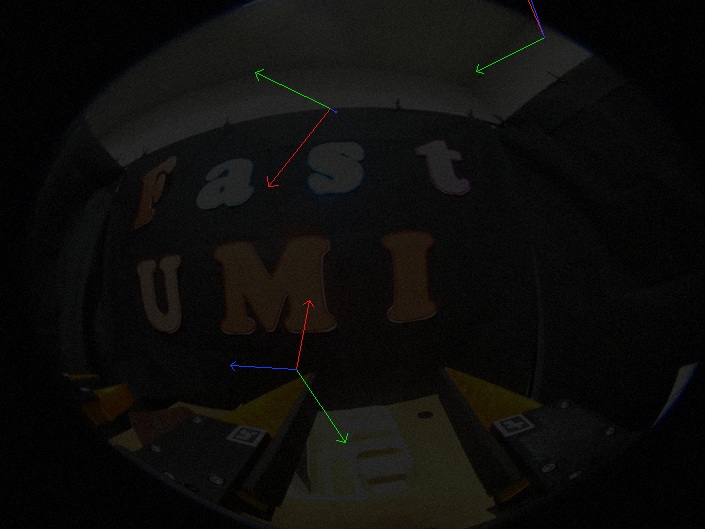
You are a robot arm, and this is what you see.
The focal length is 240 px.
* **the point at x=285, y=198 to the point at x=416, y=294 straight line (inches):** 21.3
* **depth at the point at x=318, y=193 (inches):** 28.2
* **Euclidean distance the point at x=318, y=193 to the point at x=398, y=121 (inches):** 20.7
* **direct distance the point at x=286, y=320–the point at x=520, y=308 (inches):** 34.3
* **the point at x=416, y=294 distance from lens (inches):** 28.3
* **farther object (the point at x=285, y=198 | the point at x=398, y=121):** point at x=398, y=121
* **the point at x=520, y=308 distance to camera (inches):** 29.7
